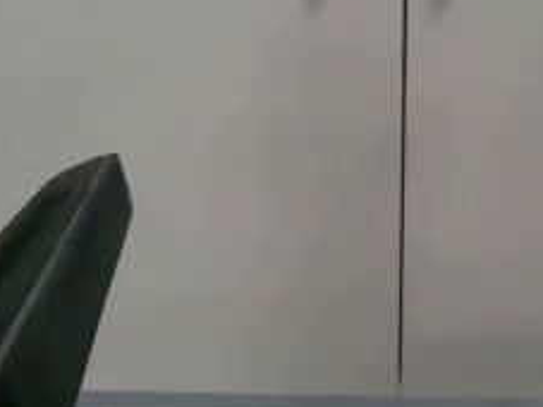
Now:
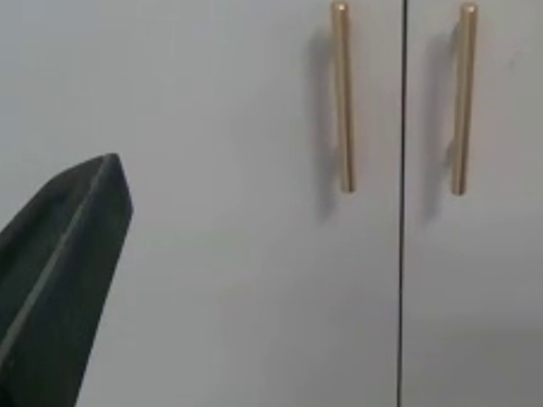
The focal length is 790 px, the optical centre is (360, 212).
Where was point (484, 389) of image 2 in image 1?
[500, 255]
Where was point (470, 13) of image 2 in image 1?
out of view
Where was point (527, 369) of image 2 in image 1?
out of view
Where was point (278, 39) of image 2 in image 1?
out of view
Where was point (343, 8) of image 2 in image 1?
out of view
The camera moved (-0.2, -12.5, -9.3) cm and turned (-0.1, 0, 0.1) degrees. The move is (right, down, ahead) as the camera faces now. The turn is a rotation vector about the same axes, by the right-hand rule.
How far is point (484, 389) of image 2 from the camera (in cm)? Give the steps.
Same point in image 1: (500, 255)
Lens distortion: small
Corrected for the turn = (500, 255) rotated by (0.1, 0, -0.1) degrees = (500, 253)
Disparity in y = 253 − 389 = -136 px
Pixels from centre = 253 − 212 = 41 px
Depth = (focal length × move down − pixels from centre × move ahead) ÷ disparity = (790 × (-12.5) − 41 × (-9.3)) ÷ (-136) = (-9875 − (-381.3)) ÷ (-136) = -9493.7 ÷ (-136) = 69.8 cm
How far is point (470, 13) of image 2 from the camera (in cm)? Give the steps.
Same point in image 1: out of view, so can't triangulate
Depth ≈ 43.6 cm
